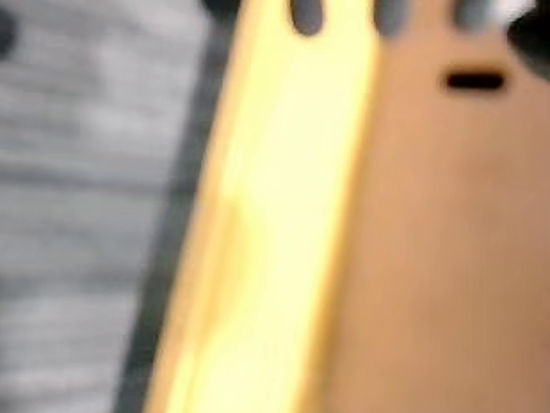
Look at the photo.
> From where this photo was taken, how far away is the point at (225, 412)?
0.540 meters
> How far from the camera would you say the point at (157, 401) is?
0.550 meters
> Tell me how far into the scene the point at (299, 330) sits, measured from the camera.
0.569 meters
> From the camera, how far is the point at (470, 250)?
0.474 meters
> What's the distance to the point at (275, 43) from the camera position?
0.496 meters
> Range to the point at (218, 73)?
0.688 meters
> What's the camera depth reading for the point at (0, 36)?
0.541 meters
